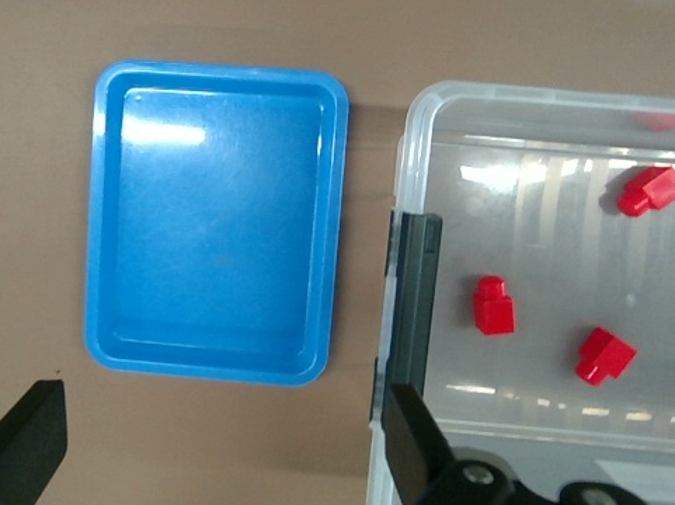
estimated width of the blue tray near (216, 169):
264 millimeters.
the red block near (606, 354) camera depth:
564 millimeters.
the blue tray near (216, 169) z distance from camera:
597 millimeters.
